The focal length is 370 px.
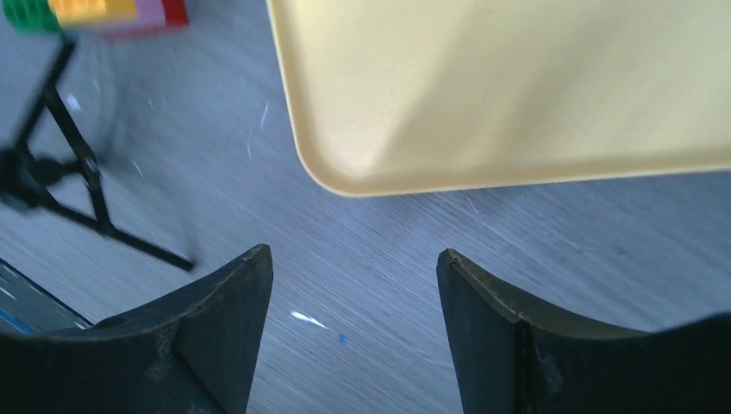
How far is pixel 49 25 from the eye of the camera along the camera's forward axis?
188mm

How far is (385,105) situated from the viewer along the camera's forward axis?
0.691 feet

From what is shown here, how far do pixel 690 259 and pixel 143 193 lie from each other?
1.155ft

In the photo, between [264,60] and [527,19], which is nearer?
[527,19]

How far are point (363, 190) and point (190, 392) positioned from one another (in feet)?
0.517

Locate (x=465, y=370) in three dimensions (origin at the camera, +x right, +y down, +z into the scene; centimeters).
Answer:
(3.1, 4.7, 11.0)

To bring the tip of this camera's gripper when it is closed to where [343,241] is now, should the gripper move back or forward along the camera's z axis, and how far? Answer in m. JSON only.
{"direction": "forward", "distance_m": 0.099}

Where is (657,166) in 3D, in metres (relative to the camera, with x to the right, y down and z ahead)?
(0.146, -0.022, 0.182)

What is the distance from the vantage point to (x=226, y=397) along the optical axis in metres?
0.100

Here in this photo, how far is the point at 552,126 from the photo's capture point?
0.631 ft

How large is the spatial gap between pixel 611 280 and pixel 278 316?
0.729 feet

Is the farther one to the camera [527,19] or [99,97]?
[99,97]

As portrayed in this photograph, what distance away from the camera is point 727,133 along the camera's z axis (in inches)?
6.86

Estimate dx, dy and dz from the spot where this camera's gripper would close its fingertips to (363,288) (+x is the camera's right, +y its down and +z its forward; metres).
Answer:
(0.005, 0.035, 0.106)

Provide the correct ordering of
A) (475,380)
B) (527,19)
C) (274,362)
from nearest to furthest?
1. (475,380)
2. (527,19)
3. (274,362)

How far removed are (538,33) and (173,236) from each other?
0.900ft

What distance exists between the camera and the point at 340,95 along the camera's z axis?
21.5 centimetres

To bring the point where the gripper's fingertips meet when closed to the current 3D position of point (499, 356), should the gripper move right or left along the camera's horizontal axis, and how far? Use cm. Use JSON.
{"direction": "right", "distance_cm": 3.5}

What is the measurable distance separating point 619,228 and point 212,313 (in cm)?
21.0

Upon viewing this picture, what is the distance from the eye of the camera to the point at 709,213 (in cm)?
18.8

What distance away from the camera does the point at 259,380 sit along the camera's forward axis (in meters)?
0.310

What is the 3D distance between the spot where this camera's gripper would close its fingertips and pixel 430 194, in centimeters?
9.0

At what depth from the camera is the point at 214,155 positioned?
0.828 ft

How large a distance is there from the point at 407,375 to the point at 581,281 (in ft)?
0.441

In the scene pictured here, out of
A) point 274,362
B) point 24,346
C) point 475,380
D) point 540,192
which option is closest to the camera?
point 24,346

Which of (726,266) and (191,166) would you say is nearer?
(726,266)

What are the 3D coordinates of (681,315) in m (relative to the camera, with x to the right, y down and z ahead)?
(0.180, 0.058, 0.207)
